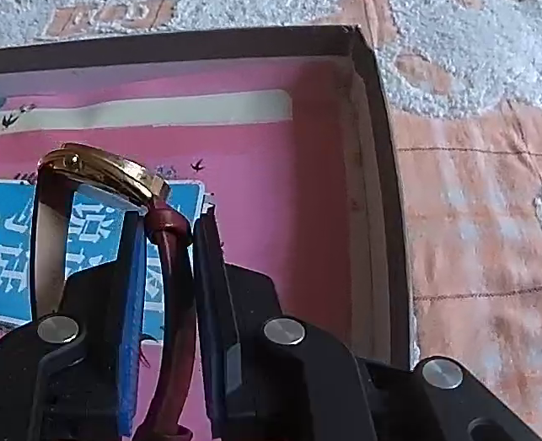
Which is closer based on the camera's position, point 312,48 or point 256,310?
point 256,310

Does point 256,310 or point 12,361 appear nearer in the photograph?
point 12,361

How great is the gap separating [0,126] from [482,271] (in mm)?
279

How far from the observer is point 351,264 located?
21.9 centimetres

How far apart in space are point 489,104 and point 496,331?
13.5 centimetres

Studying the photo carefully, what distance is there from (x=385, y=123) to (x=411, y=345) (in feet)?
0.33

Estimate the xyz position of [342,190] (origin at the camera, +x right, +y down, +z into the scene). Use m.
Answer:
(0.034, -0.013, 0.243)

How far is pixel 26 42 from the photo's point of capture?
34.9 cm

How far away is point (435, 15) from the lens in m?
0.33

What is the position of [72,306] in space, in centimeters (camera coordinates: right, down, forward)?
(-3.3, 1.6, 8.4)

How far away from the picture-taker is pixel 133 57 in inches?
10.94

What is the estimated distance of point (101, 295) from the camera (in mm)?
87

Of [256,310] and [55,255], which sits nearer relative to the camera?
[256,310]

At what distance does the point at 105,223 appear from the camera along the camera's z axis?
234 millimetres

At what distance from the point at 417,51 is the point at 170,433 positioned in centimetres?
27.2

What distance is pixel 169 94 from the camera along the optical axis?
284 mm

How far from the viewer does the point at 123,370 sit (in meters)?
0.07

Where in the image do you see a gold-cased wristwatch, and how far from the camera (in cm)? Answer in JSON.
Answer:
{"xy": [106, 176], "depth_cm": 12.2}
